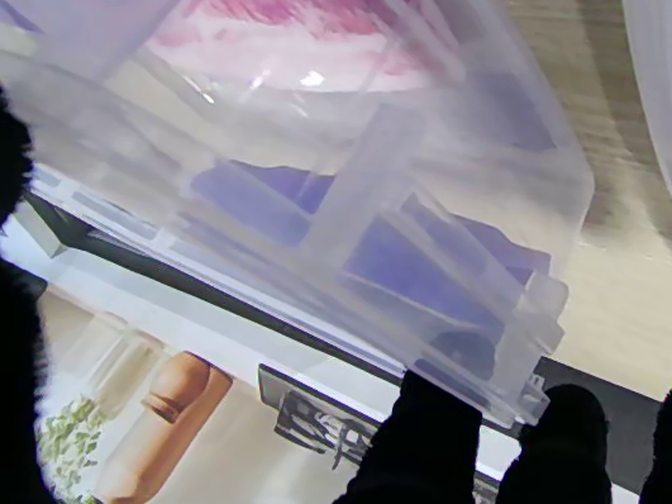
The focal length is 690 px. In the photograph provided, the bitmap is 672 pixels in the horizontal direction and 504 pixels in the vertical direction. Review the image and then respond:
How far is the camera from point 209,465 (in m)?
0.650

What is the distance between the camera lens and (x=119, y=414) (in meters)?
0.741

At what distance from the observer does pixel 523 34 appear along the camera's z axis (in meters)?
0.137

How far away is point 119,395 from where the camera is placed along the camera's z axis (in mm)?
757

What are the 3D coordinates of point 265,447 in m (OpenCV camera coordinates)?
(-0.054, 0.163, 0.629)

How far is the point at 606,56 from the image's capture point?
0.127 m

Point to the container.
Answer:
(332, 143)

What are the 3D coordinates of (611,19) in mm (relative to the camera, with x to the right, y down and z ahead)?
(50, -42, 115)

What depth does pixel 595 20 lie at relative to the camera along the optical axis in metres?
0.118

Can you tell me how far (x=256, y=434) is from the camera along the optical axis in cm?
64.3

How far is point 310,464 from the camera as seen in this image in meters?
0.598
